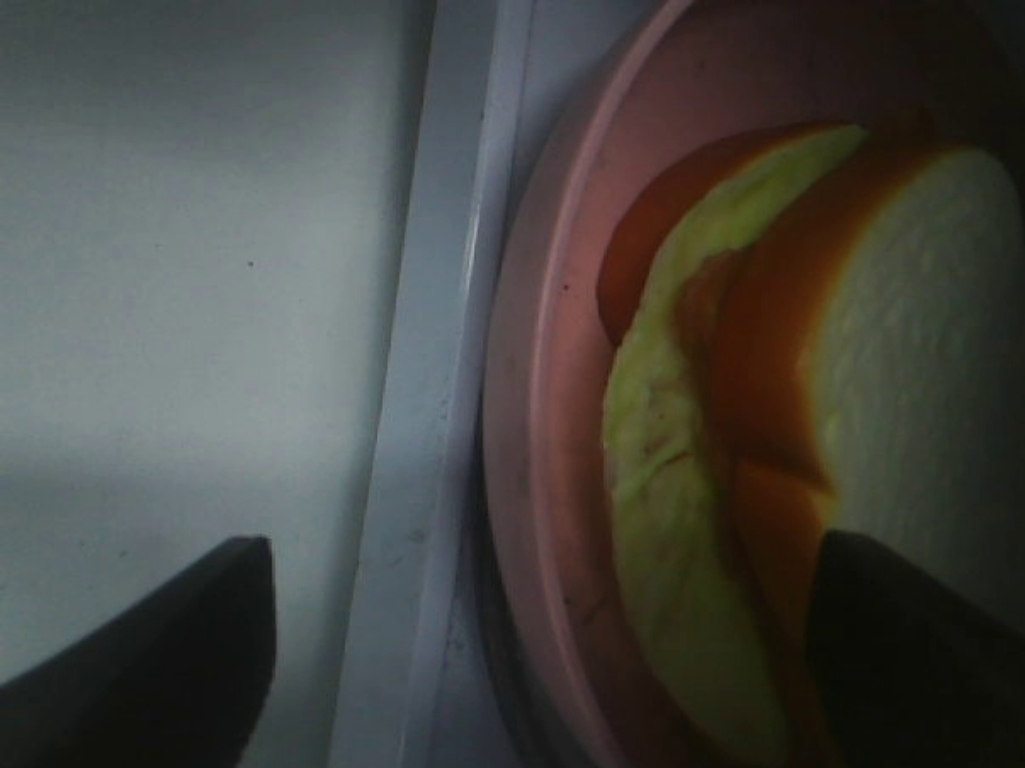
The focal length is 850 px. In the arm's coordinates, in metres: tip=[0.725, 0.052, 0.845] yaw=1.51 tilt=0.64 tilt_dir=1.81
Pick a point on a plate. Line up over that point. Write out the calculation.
Plate: at (544, 340)
Spot straight below the gripper: (285, 440)
Offset right in the picture ≈ 0.010 m
Offset up in the picture ≈ 0.034 m
Picture right, in the arm's axes = (cos(yaw), sin(yaw)) = (cos(1.51), sin(1.51)) = (0.061, 0.998)
Picture up, in the arm's axes = (-sin(yaw), cos(yaw)) = (-0.998, 0.061)
Move = offset right * picture right + offset up * picture up = 0.010 * (0.061, 0.998) + 0.034 * (-0.998, 0.061) = (-0.033, 0.012) m
Target = tip + move = (0.725, 0.052) + (-0.033, 0.012) = (0.692, 0.064) m
Distance to move = sqrt((-0.033)^2 + 0.012^2) = 0.035 m
Lined up already (within 0.02 m)? 0.035 >= 0.02, so no
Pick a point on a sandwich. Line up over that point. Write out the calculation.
Sandwich: at (850, 391)
Spot straight below the gripper: (285, 440)
Offset right in the picture ≈ 0.069 m
Offset up in the picture ≈ 0.021 m
Picture right, in the arm's axes = (cos(yaw), sin(yaw)) = (cos(1.51), sin(1.51)) = (0.061, 0.998)
Picture up, in the arm's axes = (-sin(yaw), cos(yaw)) = (-0.998, 0.061)
Move = offset right * picture right + offset up * picture up = 0.069 * (0.061, 0.998) + 0.021 * (-0.998, 0.061) = (-0.017, 0.070) m
Target = tip + move = (0.725, 0.052) + (-0.017, 0.070) = (0.708, 0.122) m
Distance to move = sqrt((-0.017)^2 + 0.070^2) = 0.072 m
Lined up already (within 0.02 m)? 0.072 >= 0.02, so no
